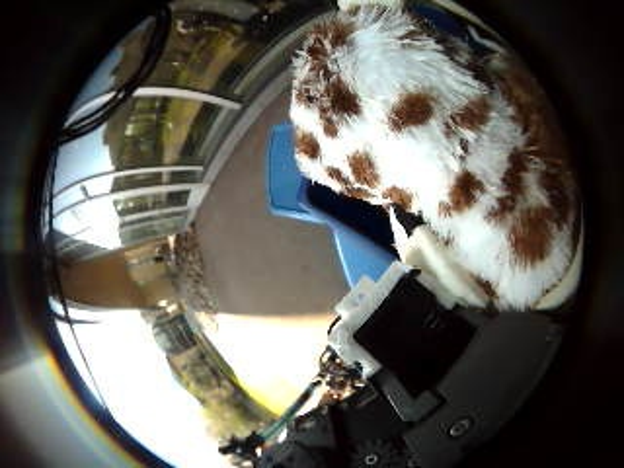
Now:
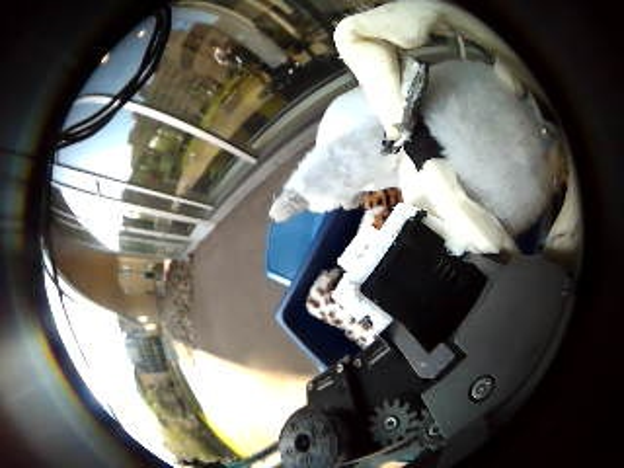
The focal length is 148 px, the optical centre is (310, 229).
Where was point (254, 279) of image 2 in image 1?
[260, 226]
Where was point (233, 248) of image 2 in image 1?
[232, 203]
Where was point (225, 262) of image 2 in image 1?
[227, 219]
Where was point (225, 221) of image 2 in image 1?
[219, 178]
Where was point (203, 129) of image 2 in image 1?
[181, 87]
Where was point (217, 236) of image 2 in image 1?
[214, 196]
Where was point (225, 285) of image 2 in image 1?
[232, 242]
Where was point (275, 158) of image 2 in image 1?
[261, 100]
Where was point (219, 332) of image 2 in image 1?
[235, 289]
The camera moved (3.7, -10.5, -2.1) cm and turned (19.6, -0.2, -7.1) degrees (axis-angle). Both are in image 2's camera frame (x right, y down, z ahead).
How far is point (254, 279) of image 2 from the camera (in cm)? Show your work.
In image 1: (260, 226)
Lens distortion: small
With the camera's turn undone = (260, 226) rotated by (-19.6, 0.2, 7.1) degrees = (256, 272)
Disparity in y = 272 - 279 = -7 px, too small to triangulate
Depth ~ 156.9 cm
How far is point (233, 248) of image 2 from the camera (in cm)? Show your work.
In image 1: (232, 203)
Lens distortion: too large to triangulate
Depth ~ 193.5 cm
